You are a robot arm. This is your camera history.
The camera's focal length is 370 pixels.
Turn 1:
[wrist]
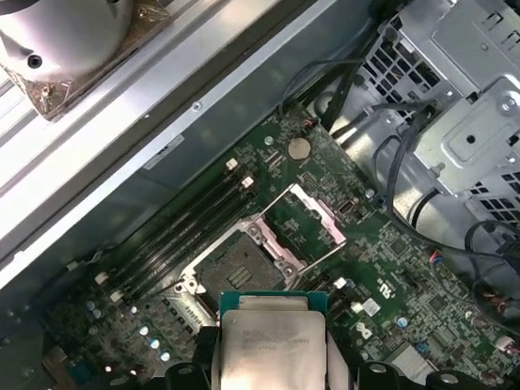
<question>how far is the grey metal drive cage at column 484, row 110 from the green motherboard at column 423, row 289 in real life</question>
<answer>Roughly 15.7 centimeters in a straight line.</answer>
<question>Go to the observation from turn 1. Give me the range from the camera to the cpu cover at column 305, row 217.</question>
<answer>About 33.0 centimeters from the camera.</answer>
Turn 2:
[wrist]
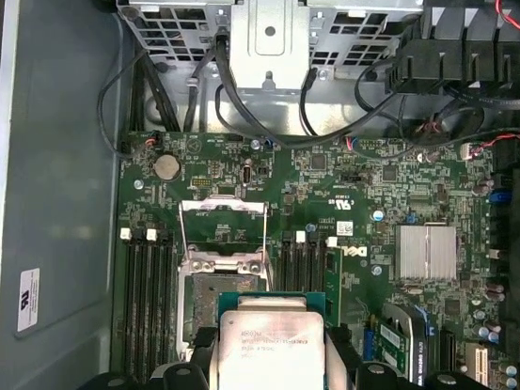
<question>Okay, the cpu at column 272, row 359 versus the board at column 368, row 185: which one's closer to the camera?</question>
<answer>It looks like the cpu is nearer.</answer>
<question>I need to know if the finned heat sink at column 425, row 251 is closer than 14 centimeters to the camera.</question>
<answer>no</answer>
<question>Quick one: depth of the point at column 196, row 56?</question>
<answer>It's 30.6 centimeters away.</answer>
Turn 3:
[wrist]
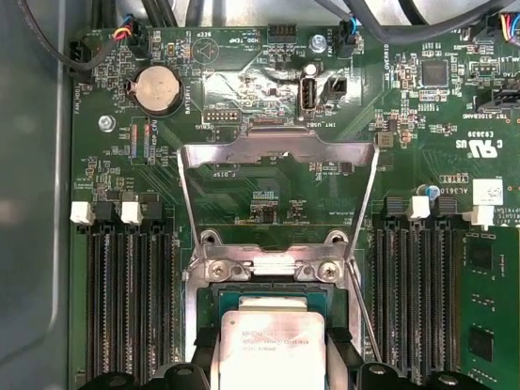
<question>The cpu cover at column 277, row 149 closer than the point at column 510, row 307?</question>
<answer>no</answer>
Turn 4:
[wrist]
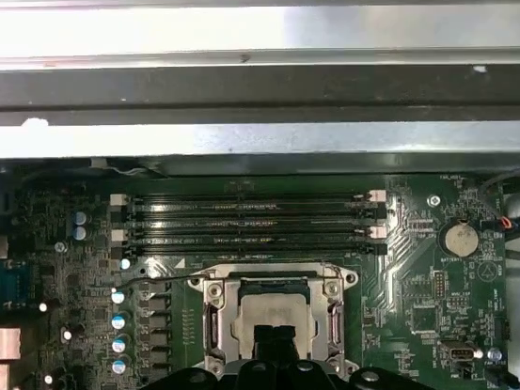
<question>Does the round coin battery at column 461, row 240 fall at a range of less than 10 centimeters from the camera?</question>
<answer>no</answer>
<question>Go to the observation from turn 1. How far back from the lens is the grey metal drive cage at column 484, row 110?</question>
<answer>About 25.5 centimeters from the camera.</answer>
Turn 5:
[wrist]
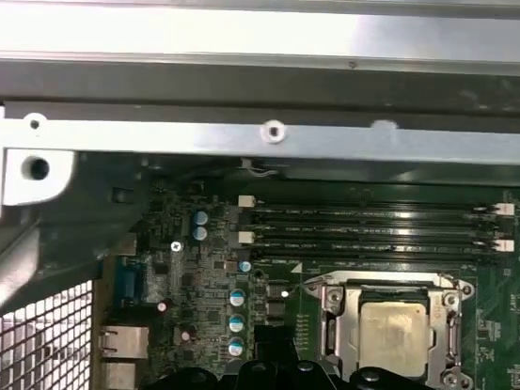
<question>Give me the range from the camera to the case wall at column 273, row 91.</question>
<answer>7.7 centimeters or so.</answer>
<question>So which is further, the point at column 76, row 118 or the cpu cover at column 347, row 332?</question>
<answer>The cpu cover at column 347, row 332 is farther.</answer>
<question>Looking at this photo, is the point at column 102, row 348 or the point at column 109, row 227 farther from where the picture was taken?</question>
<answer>The point at column 102, row 348.</answer>
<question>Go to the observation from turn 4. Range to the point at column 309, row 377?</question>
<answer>Estimated at 10.9 centimeters.</answer>
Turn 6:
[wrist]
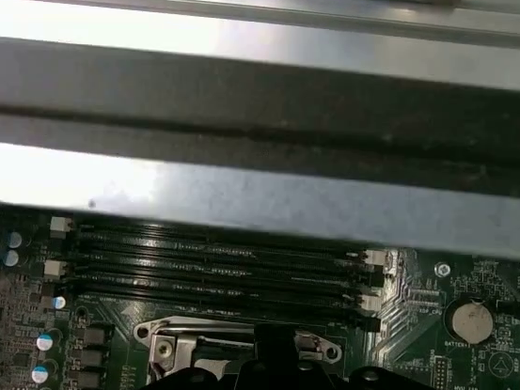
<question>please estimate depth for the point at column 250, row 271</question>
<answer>Its depth is about 18.5 centimeters.</answer>
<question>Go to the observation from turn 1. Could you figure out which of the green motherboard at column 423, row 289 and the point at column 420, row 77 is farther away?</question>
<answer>It would be the green motherboard at column 423, row 289.</answer>
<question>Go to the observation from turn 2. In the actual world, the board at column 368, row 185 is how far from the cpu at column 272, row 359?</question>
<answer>About 18.9 centimeters.</answer>
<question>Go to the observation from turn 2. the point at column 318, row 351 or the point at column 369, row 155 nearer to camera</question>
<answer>That's the point at column 318, row 351.</answer>
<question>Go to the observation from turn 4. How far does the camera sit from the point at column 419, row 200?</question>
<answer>Roughly 22.9 centimeters.</answer>
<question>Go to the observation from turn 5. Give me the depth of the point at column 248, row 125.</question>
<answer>Around 7.8 centimeters.</answer>
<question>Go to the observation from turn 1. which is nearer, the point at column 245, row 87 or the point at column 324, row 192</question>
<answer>The point at column 245, row 87 is nearer the lens.</answer>
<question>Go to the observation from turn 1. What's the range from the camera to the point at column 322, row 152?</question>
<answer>I'd say 33.5 centimeters.</answer>
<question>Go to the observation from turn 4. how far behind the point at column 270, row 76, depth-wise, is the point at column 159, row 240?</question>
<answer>Roughly 14.6 centimeters.</answer>
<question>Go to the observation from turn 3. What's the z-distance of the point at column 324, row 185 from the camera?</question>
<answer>About 16.4 centimeters from the camera.</answer>
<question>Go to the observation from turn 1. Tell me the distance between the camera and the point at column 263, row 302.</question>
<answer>I'd say 15.9 centimeters.</answer>
